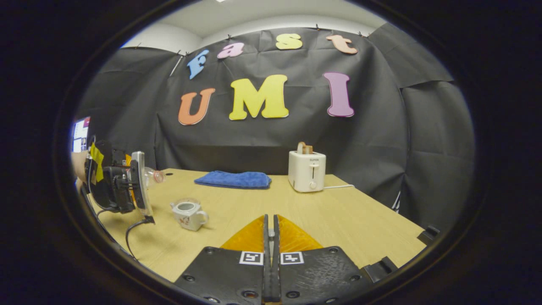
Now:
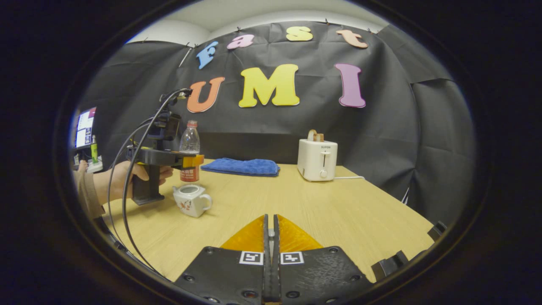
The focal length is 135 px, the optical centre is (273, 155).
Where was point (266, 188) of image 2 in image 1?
[258, 201]
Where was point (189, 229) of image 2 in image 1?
[190, 243]
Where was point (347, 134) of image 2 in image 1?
[336, 144]
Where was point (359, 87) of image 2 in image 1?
[348, 95]
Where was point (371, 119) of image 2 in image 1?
[360, 127]
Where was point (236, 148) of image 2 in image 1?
[228, 160]
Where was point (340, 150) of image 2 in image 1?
[329, 161]
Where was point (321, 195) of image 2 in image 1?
[310, 206]
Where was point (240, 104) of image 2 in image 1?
[231, 117]
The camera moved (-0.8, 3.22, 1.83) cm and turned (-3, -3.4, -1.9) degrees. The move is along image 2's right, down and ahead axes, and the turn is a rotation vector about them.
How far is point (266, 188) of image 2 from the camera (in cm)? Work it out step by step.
Match in image 1: (258, 201)
Lens distortion: too large to triangulate
Estimated depth ≈ 43.5 cm
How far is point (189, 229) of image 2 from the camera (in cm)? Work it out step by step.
Match in image 1: (190, 243)
Lens distortion: too large to triangulate
Estimated depth ≈ 18.4 cm
